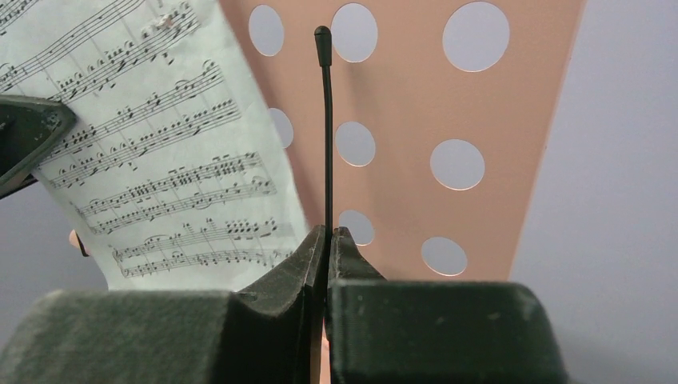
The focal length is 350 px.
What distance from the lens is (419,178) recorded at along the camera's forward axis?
14.5 centimetres

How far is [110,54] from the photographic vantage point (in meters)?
0.17

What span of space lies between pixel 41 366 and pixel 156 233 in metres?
0.23

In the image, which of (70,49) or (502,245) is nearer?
(502,245)

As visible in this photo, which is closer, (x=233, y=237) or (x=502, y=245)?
(x=502, y=245)

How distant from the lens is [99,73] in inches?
7.14

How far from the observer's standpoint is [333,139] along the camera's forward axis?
0.16m

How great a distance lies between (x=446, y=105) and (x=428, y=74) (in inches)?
0.50

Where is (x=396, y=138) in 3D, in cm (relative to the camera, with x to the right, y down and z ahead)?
(2.1, -2.1, 14.1)

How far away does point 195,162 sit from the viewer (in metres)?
0.20

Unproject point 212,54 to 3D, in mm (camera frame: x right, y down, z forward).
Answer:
(-63, -64, 163)

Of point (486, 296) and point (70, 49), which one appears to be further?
point (70, 49)

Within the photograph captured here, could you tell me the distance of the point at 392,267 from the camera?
0.567 feet

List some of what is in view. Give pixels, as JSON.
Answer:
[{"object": "thin black retaining wire", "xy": [327, 136]}]

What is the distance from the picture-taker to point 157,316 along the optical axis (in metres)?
0.03

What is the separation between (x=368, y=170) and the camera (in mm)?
155

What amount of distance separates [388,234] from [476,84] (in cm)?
7.8

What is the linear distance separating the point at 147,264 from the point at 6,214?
589 mm
